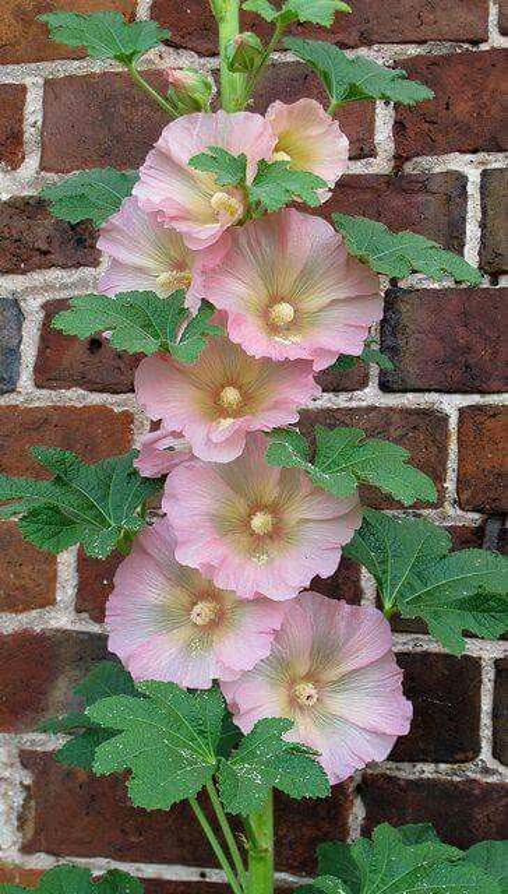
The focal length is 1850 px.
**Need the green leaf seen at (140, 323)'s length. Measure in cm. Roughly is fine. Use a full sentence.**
The real-world length of the green leaf seen at (140, 323) comes to approximately 10 centimeters.

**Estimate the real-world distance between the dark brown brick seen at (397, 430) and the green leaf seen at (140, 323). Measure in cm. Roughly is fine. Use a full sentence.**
The direct distance between the dark brown brick seen at (397, 430) and the green leaf seen at (140, 323) works out to 30 centimeters.

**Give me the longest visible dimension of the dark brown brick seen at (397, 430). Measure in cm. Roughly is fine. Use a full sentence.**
The object referred to as the dark brown brick seen at (397, 430) is roughly 11 centimeters long.

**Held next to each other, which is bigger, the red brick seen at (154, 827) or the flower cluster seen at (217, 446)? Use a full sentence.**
Taking the red brick seen at (154, 827) and the flower cluster seen at (217, 446) at their real sizes, the bigger is the flower cluster.

